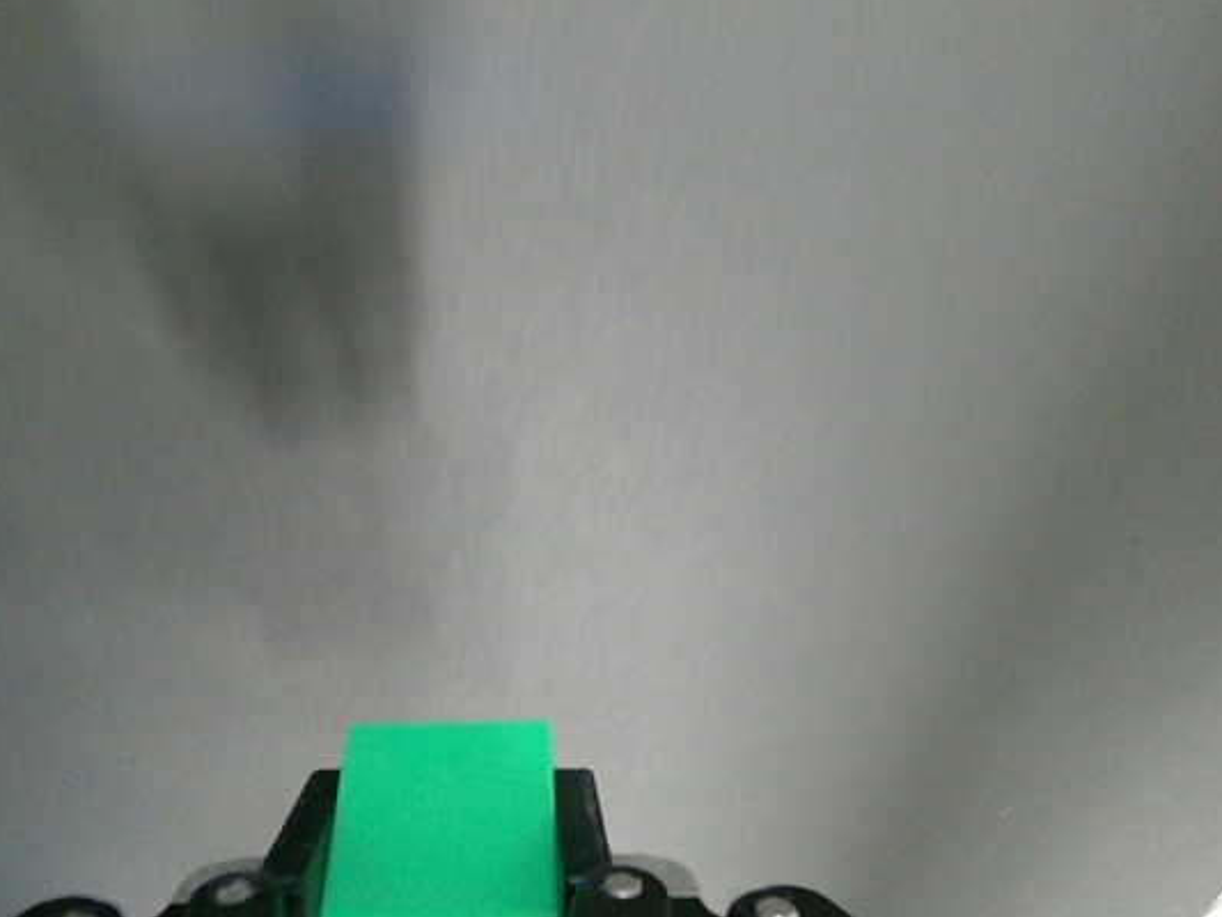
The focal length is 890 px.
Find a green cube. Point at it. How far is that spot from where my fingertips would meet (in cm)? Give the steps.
Where the fingertips would meet: at (453, 859), depth: about 16.4 cm
Green cube: at (439, 915), depth: about 12.3 cm
Forward = object depth - fingertip depth = 12.3 - 16.4 = -4.1 cm
Right of the fingertips: about 0.1 cm
Down from the fingertips: about -0.8 cm
Straight-line distance = sqrt(forward^2 + right^2 + down^2) = sqrt((-4.1)^2 + 0.1^2 + (-0.8)^2) = 4.2 cm
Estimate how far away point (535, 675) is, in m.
0.262
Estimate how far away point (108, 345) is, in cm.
18.3
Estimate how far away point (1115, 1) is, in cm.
16.6
